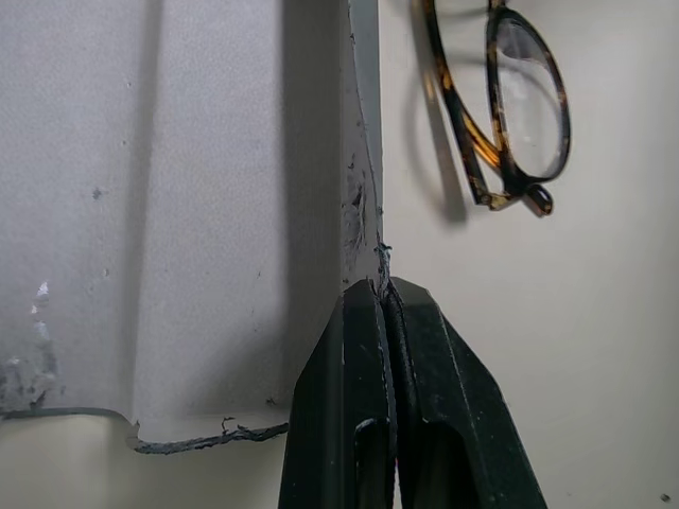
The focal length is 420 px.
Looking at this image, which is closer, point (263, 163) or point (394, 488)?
point (394, 488)

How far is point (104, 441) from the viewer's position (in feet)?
0.368

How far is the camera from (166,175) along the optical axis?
0.415 feet

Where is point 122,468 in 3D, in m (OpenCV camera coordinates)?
(-0.058, 0.057, 0.112)

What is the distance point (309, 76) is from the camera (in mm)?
137

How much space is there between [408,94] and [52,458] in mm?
152

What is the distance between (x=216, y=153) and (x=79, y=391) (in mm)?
78

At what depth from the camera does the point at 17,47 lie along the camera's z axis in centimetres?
12.8

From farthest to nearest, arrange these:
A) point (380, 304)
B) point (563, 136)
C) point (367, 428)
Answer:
1. point (563, 136)
2. point (380, 304)
3. point (367, 428)

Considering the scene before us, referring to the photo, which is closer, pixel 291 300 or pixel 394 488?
pixel 394 488

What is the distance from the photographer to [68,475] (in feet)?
0.364

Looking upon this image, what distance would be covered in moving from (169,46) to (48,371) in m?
0.104

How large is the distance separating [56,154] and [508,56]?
0.506ft

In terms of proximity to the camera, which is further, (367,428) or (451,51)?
(451,51)

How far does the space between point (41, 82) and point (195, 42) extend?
0.157ft

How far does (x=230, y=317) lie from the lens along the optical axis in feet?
0.393

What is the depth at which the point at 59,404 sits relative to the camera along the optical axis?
0.113 m

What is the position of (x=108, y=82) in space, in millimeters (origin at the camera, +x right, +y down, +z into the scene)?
(-72, -55, 130)

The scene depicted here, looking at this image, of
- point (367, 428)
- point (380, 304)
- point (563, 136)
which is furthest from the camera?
point (563, 136)

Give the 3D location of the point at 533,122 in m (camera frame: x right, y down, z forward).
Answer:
(0.069, -0.048, 0.148)

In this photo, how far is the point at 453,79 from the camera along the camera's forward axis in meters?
0.147

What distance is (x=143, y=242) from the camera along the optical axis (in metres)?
0.122

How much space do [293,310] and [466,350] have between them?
0.063 m
